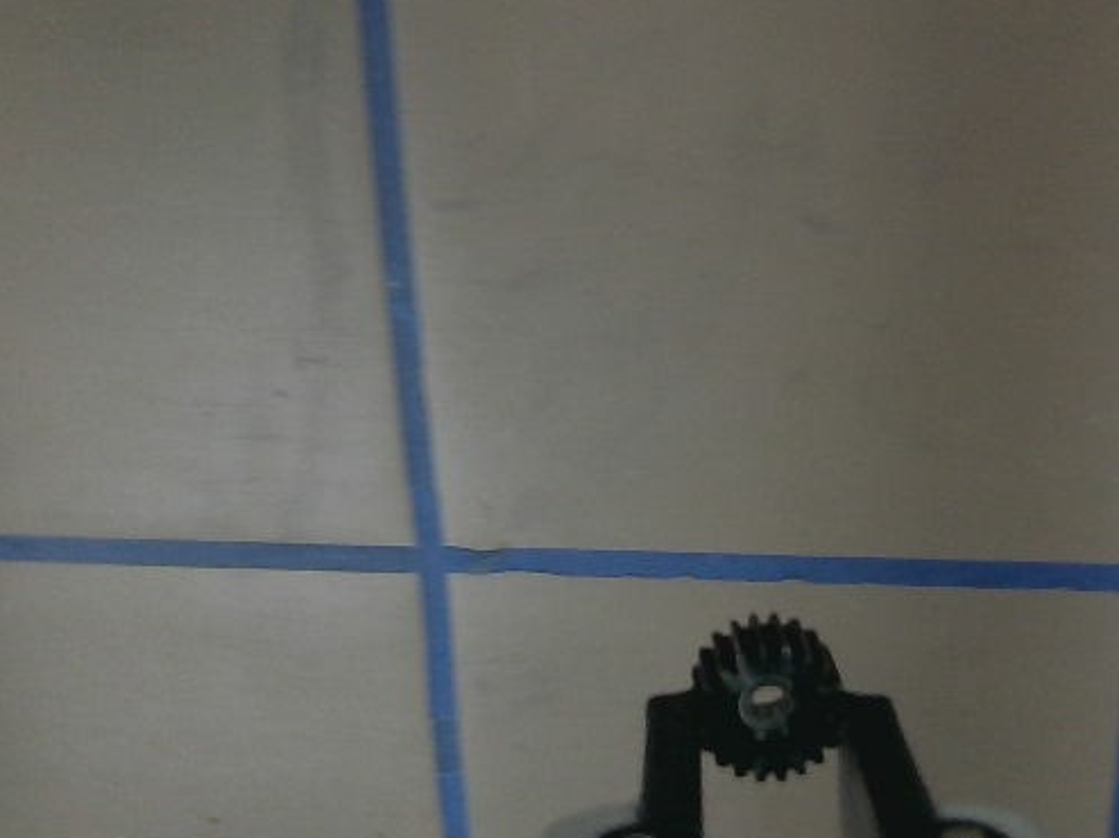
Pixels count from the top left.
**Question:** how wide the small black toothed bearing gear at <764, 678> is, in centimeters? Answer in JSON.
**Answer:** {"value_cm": 2.3}

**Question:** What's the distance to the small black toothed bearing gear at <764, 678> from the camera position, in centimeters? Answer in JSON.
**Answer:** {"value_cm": 17.0}

